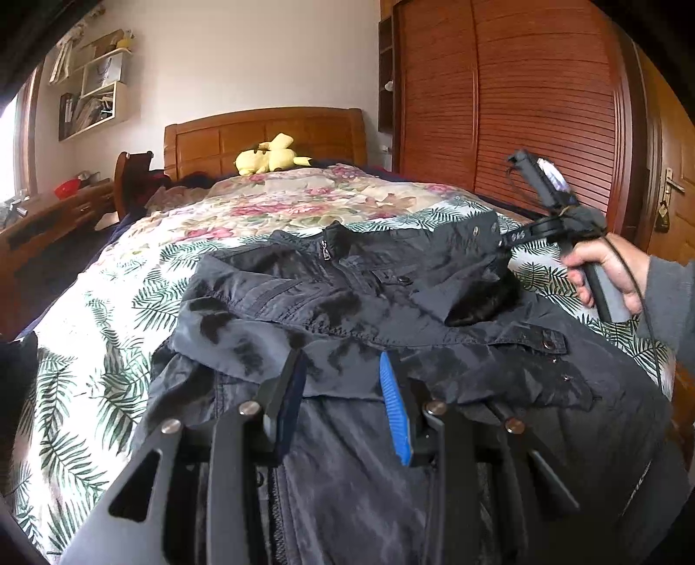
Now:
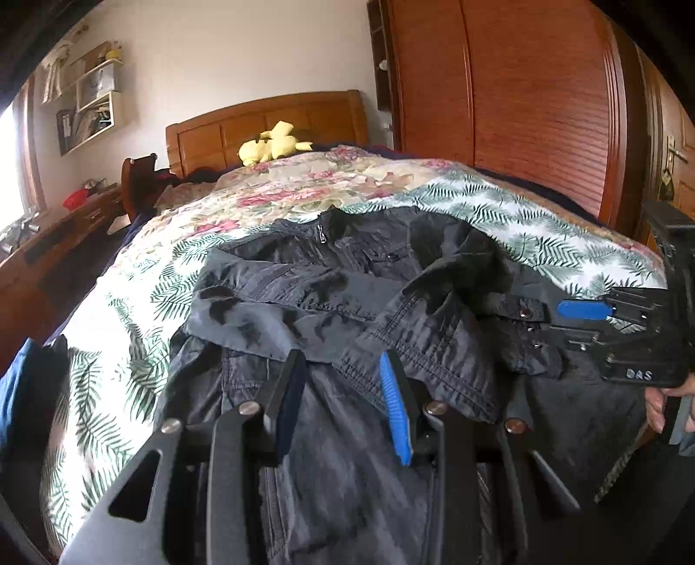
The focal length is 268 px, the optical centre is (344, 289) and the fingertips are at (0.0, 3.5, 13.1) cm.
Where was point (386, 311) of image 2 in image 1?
[406, 340]
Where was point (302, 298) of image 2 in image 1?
[310, 319]
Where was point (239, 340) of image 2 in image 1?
[236, 364]
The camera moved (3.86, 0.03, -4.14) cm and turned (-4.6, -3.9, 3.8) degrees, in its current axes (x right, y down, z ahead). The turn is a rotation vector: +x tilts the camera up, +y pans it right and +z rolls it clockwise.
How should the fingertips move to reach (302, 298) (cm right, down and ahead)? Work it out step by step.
In image 1: (310, 319)
Lens distortion: small
With the camera's turn undone = (310, 319) rotated by (4.6, 3.9, -3.8) degrees = (330, 299)
Shift in x = 330 - 302 = 28 px
Pixels from centre = 330 - 344 = -14 px
Depth = (focal length · move right - pixels from centre · move ahead) / shift = (268 · 3.86 - (-14) · (-4.14)) / 28 = (1034.48 - 57.96) / 28 = 976.52 / 28 = 34.9 cm
Right of the camera = (x - centre x) · depth / focal length = (302 - 344) · 34.9 / 268 = -5.5 cm
Down from the camera = (y - centre y) · depth / focal length = (298 - 289) · 34.9 / 268 = 1.2 cm
Offset = (right, down, depth) - fingertips = (-5.5, 1.2, 34.9) - (0.0, 3.5, 13.1) = (-5.5, -2.3, 21.8) cm
Would closing now pinch that exact spot? no
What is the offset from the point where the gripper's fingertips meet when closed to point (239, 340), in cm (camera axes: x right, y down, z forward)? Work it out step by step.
In image 1: (236, 364)
Lens distortion: small
With the camera's turn undone = (236, 364) rotated by (4.6, 3.9, -3.8) degrees = (263, 346)
Shift in x = 263 - 239 = 24 px
Pixels from centre = 263 - 344 = -81 px
Depth = (focal length · move right - pixels from centre · move ahead) / shift = (268 · 3.86 - (-81) · (-4.14)) / 24 = (1034.48 - 335.34) / 24 = 699.14 / 24 = 29.1 cm
Right of the camera ≈ -12.1 cm
Down from the camera ≈ 6.0 cm
Offset = (right, down, depth) - fingertips = (-12.1, 6.0, 29.1) - (0.0, 3.5, 13.1) = (-12.1, 2.5, 16.0) cm
Would closing now pinch that exact spot? no
